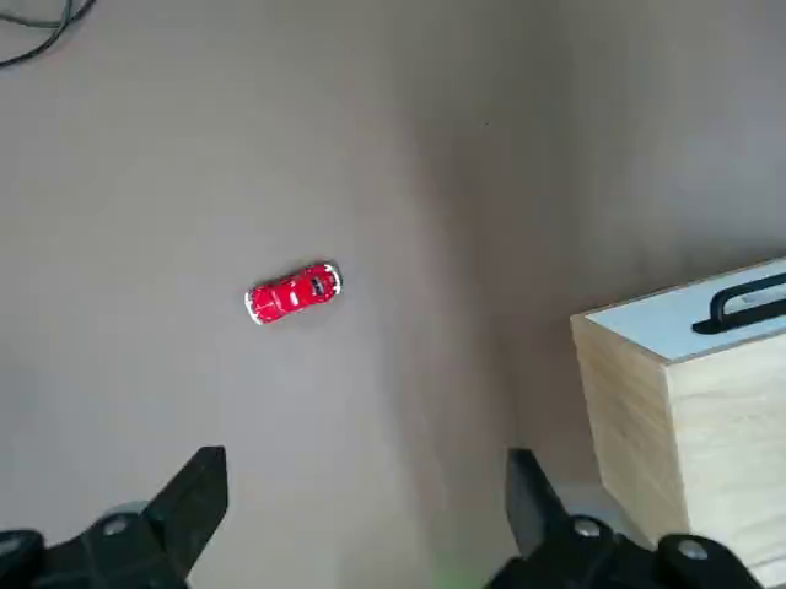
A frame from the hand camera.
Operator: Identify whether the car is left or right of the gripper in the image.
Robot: left
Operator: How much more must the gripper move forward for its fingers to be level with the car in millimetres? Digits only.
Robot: 427
